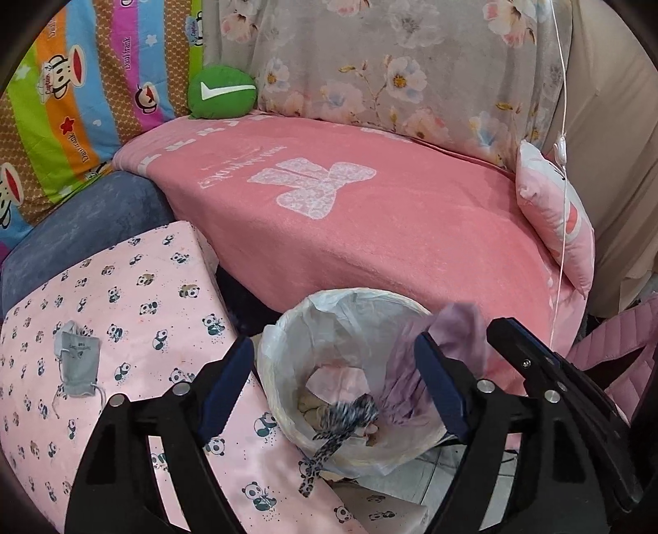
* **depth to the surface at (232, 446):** 20.2cm
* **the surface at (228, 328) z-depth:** 31.1cm
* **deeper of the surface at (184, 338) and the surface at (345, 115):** The surface at (345, 115)
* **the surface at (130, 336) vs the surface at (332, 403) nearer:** The surface at (130, 336)
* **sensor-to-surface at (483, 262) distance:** 39.1cm
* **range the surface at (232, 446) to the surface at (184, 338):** 15.5cm
